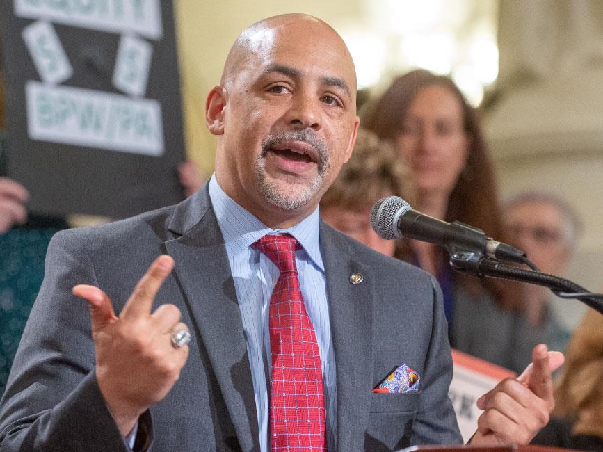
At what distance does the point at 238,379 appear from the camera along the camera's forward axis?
3.89m

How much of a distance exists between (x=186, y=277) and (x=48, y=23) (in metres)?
2.48

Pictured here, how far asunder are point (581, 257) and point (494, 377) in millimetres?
3883

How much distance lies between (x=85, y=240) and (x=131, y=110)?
2.62 metres

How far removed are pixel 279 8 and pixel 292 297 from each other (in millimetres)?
19016

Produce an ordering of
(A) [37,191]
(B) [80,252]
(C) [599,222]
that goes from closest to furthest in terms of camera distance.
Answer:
(B) [80,252] < (A) [37,191] < (C) [599,222]

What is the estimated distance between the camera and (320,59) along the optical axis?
13.9ft

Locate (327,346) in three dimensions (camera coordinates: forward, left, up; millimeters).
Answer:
(4137, -43, -200)

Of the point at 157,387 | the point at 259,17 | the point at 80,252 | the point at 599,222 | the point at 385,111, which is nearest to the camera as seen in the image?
the point at 157,387

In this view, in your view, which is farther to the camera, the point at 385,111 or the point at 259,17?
the point at 259,17

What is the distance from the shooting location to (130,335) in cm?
327

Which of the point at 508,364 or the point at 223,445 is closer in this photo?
the point at 223,445

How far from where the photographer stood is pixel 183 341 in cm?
335

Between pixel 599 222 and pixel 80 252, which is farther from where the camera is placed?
pixel 599 222

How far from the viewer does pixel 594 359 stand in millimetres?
6818

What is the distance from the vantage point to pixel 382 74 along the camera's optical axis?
23.5 meters

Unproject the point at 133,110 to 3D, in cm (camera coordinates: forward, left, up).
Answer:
(661, 44, 31)

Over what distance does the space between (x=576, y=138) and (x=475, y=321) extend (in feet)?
11.3

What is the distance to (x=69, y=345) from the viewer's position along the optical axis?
3772 millimetres

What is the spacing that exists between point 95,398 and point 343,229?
117 inches

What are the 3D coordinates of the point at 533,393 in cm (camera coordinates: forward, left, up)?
(403, -38, -27)

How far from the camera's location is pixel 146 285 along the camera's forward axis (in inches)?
128

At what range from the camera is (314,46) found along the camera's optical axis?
4242mm
